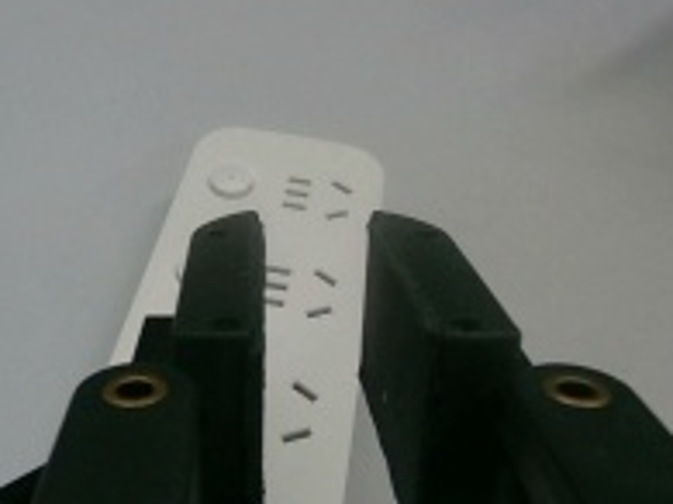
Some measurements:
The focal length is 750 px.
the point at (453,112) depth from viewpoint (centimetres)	35.5
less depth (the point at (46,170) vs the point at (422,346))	point at (422,346)
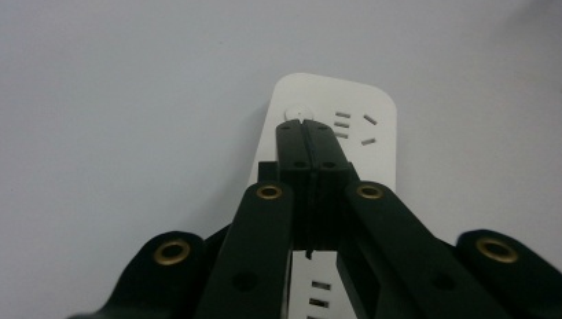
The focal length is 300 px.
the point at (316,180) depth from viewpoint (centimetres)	8.4
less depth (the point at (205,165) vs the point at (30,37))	point at (205,165)
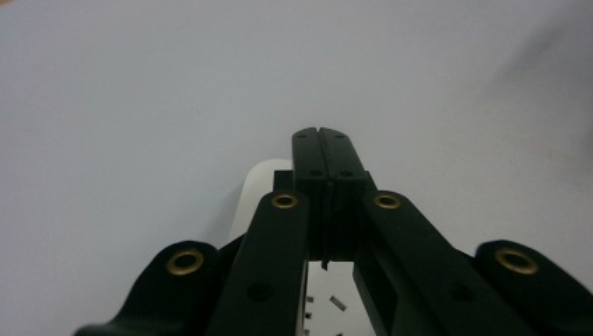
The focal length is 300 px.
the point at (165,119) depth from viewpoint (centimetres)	21.1
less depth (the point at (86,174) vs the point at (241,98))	point at (86,174)
